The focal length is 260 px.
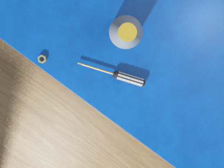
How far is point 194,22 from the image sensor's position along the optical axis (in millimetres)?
558

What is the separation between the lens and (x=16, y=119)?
1.424 meters

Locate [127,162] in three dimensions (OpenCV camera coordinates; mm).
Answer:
(85, 430, 1477)

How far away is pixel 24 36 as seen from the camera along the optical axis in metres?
0.562

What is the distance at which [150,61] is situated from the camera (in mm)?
574

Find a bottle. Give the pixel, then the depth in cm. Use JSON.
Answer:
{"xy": [125, 32], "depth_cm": 41.2}

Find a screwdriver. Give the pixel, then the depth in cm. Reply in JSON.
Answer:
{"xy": [121, 76], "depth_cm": 56.4}

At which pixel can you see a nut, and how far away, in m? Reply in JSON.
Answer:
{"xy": [44, 59], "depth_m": 0.563}

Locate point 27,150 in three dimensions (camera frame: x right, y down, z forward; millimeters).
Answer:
(-457, 357, 1458)

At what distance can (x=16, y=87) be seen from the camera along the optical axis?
139.1 cm

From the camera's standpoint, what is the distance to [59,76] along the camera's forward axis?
1.900ft

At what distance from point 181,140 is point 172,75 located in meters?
0.152

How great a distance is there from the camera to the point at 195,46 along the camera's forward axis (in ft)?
1.866

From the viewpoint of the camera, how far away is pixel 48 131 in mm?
1439
